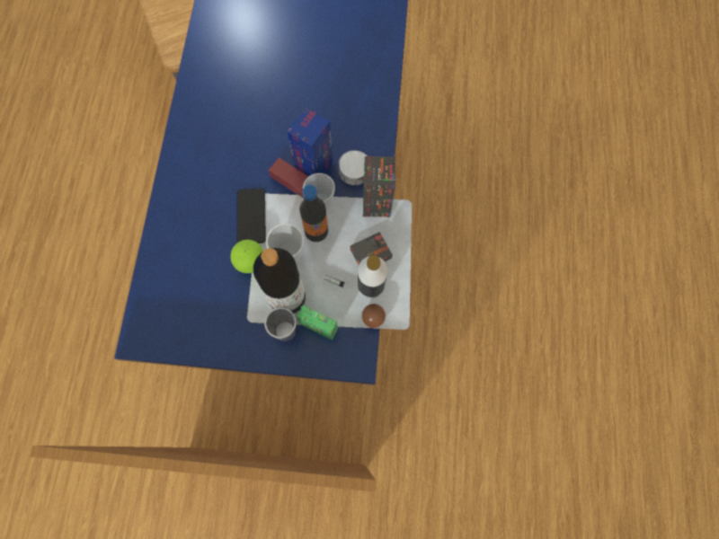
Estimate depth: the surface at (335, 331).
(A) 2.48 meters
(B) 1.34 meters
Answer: (B) 1.34 meters
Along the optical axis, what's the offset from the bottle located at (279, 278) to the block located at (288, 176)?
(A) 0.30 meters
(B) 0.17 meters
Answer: (A) 0.30 meters
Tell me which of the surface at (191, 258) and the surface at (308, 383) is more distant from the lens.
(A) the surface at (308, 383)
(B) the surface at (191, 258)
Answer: (A) the surface at (308, 383)
